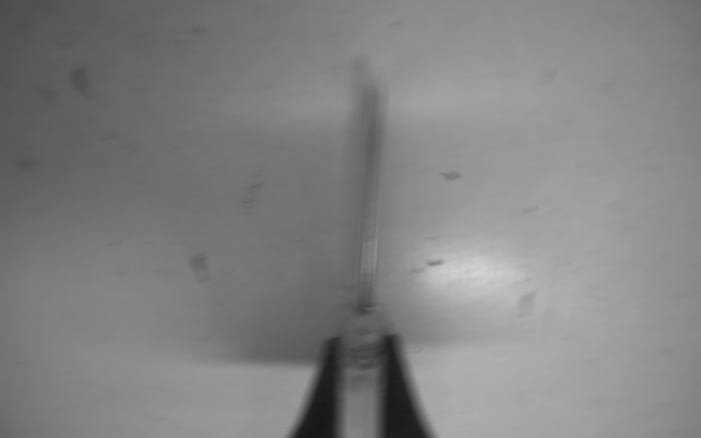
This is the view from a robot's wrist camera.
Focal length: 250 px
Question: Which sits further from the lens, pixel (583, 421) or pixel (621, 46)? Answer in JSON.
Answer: {"result": "pixel (583, 421)"}

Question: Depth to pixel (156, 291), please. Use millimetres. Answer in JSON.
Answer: {"result_mm": 94}

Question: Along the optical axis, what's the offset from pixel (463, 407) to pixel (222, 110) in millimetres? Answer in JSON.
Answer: {"result_mm": -28}

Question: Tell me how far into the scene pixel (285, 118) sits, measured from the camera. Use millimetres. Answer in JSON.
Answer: {"result_mm": 77}

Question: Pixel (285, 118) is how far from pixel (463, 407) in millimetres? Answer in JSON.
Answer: {"result_mm": 129}

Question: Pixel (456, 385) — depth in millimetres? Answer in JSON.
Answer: {"result_mm": 102}

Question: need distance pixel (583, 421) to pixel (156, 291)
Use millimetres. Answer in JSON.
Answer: {"result_mm": 184}

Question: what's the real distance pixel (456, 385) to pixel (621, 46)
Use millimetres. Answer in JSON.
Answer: {"result_mm": 120}

